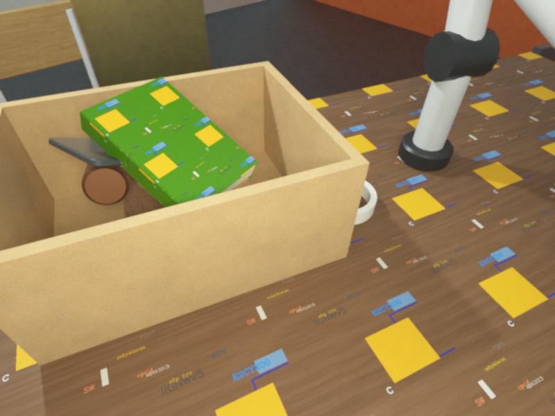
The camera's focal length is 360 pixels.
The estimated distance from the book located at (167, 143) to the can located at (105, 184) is 9.5 cm.
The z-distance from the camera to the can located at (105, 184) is 43.7 cm.
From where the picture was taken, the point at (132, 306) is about 40.1 cm away.
